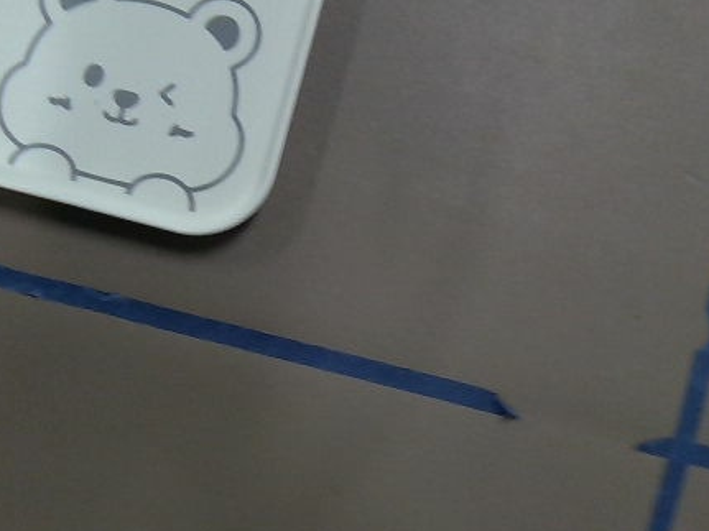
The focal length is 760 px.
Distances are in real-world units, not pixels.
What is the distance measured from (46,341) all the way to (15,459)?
0.179 feet

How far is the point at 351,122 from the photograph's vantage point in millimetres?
346

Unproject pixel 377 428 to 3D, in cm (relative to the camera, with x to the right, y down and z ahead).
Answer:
(1.0, 7.2, 33.5)

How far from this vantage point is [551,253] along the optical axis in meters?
0.345

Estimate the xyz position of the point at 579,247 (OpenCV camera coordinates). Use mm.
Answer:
(100, -8, 346)

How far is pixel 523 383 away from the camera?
0.340 meters

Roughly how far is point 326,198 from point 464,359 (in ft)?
0.310

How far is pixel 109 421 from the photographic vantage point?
0.329 m

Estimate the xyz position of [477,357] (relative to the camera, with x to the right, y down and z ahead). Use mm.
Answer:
(55, 41, 340)

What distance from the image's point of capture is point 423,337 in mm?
339

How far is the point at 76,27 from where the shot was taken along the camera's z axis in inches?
13.52

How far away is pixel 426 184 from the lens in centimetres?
34.5

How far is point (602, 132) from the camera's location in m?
0.351

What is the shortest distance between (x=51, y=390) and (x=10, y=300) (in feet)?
0.146

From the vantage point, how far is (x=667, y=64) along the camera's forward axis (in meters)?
0.354

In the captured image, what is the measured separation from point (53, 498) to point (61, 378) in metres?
0.054

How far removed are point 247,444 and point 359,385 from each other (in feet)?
0.185

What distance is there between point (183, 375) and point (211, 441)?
0.104ft
